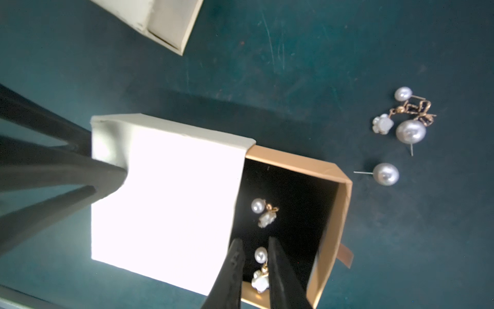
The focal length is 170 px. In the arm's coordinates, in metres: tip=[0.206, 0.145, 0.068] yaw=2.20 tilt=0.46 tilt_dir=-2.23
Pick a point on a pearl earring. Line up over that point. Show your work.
Pearl earring: pixel (385, 173)
Going straight down, the gripper lands at: (260, 204)
Gap right in the picture ≈ 0.112 m
Gap up in the picture ≈ 0.033 m
Picture right, in the arm's axes = (cos(yaw), sin(yaw)) = (cos(2.20), sin(2.20)) = (-0.589, 0.808)
Picture up, in the arm's axes = (-sin(yaw), cos(yaw)) = (-0.808, -0.589)
Move = gap right * picture right + gap up * picture up = 0.112 * (-0.589, 0.808) + 0.033 * (-0.808, -0.589) = (-0.093, 0.071) m
New position = tip + move = (0.206, 0.145) + (-0.093, 0.071) = (0.113, 0.216) m
Length of the move = sqrt((-0.093)^2 + 0.071^2) = 0.117 m
Lined up to begin with (within 0.02 m)? 0.117 >= 0.02, so no
